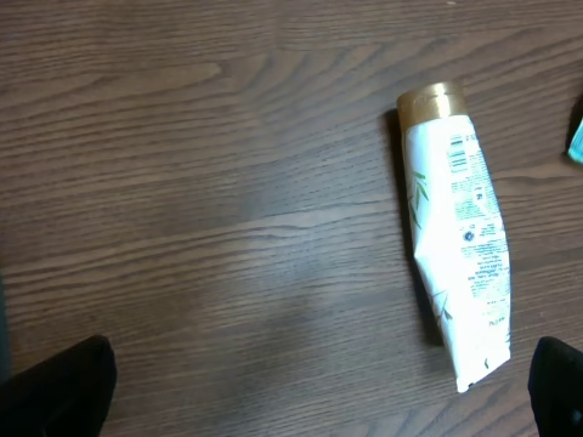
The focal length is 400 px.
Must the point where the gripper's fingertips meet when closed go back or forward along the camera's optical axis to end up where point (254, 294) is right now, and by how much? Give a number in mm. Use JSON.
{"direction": "forward", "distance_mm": 191}

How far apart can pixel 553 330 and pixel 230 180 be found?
0.282m

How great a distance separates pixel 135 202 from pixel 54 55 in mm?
121

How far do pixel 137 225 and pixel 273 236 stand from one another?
0.314 ft

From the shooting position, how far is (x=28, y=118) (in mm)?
285

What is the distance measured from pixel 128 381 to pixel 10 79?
0.741ft

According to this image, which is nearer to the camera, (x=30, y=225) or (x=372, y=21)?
(x=30, y=225)

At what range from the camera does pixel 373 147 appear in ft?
1.000

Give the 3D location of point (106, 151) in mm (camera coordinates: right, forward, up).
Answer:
(-131, 287, 48)

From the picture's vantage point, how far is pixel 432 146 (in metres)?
0.264

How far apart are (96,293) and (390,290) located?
209mm

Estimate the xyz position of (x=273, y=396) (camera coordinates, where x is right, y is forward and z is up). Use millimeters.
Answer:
(-12, 281, -127)

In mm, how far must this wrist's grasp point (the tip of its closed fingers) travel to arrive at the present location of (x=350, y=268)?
203

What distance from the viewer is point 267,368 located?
0.925 feet

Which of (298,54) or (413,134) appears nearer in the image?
(413,134)

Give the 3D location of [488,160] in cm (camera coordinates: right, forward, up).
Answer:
(16.2, 31.2, 4.7)

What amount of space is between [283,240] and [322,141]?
3.21 inches

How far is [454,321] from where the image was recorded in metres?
0.262

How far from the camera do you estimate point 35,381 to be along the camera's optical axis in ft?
0.237

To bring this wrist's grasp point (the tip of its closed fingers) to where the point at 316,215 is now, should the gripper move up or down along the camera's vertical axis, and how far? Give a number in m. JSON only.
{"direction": "up", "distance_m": 0.036}

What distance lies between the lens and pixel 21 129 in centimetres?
28.4

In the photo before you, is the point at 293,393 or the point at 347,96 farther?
the point at 347,96

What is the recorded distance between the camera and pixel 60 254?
0.912ft

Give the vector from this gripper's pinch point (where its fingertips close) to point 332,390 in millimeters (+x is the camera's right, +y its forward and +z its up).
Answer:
(25, 189, -91)

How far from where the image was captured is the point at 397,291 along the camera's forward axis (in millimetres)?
295
